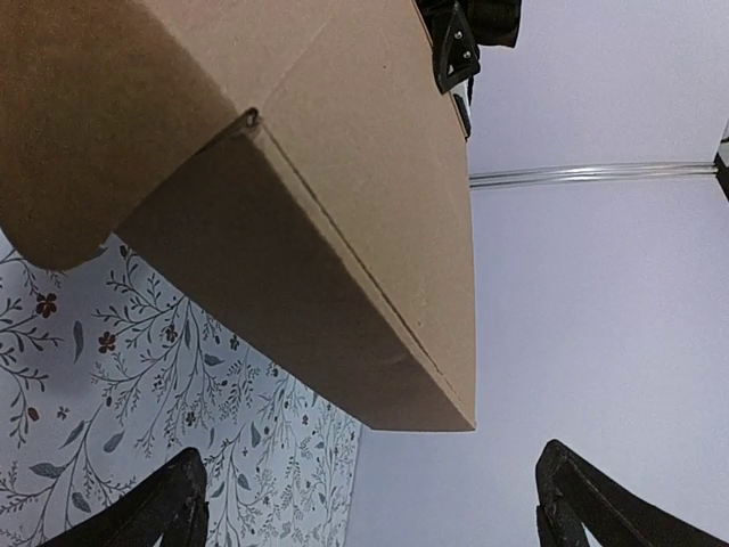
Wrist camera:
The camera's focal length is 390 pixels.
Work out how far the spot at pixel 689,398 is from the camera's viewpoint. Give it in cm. Around 54.8 centimetres.
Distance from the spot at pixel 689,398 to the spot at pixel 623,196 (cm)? Roughly 51.8 centimetres in a straight line.
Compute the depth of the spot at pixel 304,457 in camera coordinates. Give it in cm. 53.6 centimetres from the camera.
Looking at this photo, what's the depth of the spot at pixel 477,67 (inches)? That's 11.8 inches.
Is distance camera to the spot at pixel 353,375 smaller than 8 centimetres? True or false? false
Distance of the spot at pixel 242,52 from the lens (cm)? I'd estimate 6.4 centimetres.
